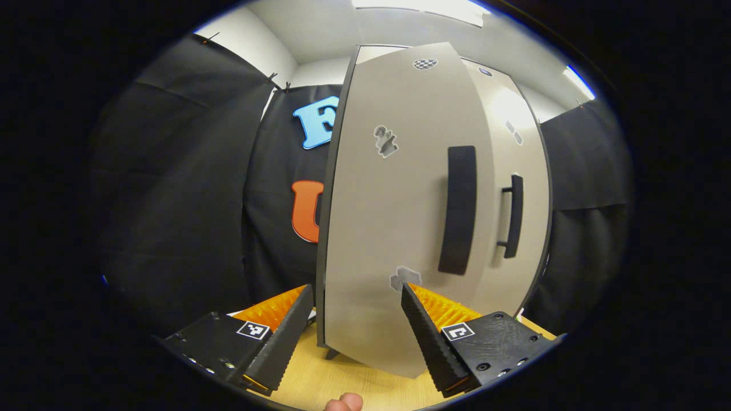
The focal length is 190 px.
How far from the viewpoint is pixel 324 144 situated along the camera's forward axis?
2.629 ft

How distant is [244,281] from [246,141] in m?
0.779

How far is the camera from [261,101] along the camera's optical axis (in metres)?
0.699

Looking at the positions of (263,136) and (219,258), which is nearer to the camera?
(219,258)

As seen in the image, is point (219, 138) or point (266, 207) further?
point (266, 207)

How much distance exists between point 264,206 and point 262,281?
0.435 m

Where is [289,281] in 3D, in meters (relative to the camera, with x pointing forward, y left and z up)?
(0.775, 0.367, -0.410)

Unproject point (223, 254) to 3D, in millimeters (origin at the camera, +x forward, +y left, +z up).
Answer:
(599, 619, -237)

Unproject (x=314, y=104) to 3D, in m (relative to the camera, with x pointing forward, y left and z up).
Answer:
(0.798, 0.263, 0.620)

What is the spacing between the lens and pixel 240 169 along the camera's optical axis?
2.247 feet

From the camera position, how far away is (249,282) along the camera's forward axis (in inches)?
28.79

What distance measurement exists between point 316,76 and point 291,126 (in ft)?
1.878

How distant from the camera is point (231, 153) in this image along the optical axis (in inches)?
24.17

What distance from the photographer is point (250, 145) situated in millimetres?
717

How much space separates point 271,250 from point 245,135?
0.639 m

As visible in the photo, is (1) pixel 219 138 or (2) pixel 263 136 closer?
(1) pixel 219 138

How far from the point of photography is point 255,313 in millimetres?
80

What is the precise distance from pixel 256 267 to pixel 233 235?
22.1 centimetres

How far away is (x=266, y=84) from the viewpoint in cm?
67.6

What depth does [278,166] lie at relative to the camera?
796 mm

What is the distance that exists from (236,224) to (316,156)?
0.522 meters
